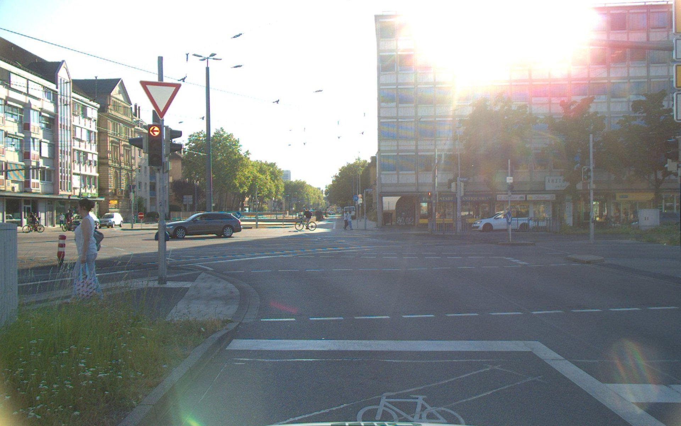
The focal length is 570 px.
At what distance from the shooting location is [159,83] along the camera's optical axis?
11.7 meters

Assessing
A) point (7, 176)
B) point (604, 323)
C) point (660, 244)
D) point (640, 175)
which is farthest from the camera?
point (7, 176)

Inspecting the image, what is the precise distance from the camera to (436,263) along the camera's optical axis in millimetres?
16666

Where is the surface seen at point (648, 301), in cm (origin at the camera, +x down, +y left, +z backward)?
(150, -518, -981)

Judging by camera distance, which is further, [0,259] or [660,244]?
[660,244]

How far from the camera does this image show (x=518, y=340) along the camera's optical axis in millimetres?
6829

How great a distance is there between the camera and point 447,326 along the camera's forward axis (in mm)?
7651

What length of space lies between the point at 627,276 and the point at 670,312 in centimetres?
486

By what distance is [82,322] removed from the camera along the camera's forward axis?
211 inches

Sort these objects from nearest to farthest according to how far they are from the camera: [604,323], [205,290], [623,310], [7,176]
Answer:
[604,323]
[623,310]
[205,290]
[7,176]

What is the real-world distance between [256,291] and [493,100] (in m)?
47.8

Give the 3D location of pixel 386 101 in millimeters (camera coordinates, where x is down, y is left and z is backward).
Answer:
(-9949, -3897, -55451)

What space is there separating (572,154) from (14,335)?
4997 cm

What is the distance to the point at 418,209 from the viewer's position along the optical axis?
5517cm

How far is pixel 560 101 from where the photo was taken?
50.3 meters

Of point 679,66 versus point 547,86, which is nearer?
point 679,66

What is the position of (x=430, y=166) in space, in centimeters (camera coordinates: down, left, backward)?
(-394, -814, -5542)

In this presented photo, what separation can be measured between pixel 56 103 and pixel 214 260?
61642 millimetres

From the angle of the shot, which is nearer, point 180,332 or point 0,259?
point 0,259

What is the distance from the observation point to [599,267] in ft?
50.4

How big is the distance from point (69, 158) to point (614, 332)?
75685 mm

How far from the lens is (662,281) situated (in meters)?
12.4

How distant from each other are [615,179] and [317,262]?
3936 cm
